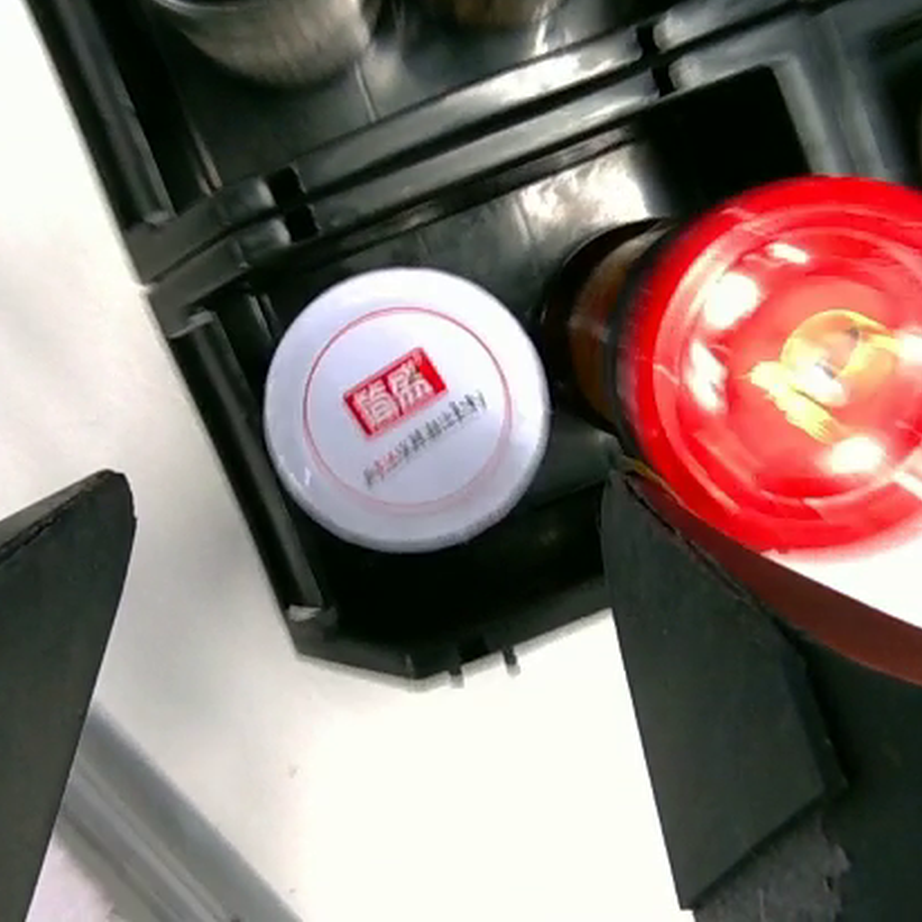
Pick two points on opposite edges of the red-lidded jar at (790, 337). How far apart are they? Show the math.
True size ≈ 6.2 cm
Edge pixels: (748, 194), (851, 543)
Size in the image = √((851 − 748)² + (543 − 194)²) = 364 px
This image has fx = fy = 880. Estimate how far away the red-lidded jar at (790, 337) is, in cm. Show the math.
Distance from the camera = focal length × true size ÷ size in the image = 880 × 6.2 ÷ 364 = 15.0 cm
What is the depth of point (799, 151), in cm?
19.9
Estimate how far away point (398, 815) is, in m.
0.308
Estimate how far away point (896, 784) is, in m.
0.062
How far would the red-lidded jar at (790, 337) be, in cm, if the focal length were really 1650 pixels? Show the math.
Distance from the camera = focal length × true size ÷ size in the image = 1650 × 6.2 ÷ 364 = 28.1 cm
